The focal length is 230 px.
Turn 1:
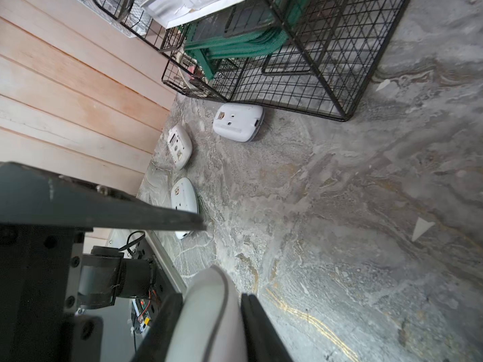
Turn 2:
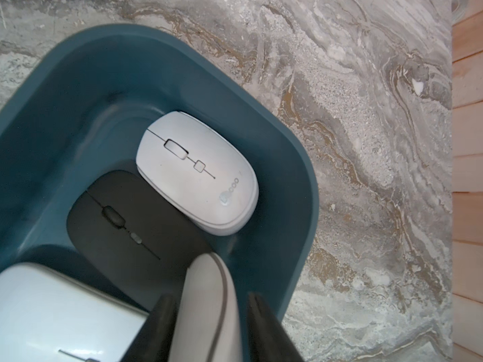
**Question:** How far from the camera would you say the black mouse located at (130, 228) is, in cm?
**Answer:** 13.8cm

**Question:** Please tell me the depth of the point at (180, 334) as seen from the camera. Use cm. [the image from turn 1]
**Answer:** 6.5cm

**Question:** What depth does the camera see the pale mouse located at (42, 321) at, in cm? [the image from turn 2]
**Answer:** 11.4cm

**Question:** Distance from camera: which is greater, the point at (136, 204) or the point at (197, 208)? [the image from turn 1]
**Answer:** the point at (197, 208)

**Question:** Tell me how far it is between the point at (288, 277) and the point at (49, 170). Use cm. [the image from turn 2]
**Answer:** 15.9cm

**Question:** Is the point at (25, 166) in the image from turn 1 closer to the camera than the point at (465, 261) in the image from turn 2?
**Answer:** yes

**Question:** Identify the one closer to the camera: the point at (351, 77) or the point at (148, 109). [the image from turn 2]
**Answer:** the point at (148, 109)

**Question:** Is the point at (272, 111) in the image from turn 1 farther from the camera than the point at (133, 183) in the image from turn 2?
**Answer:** yes

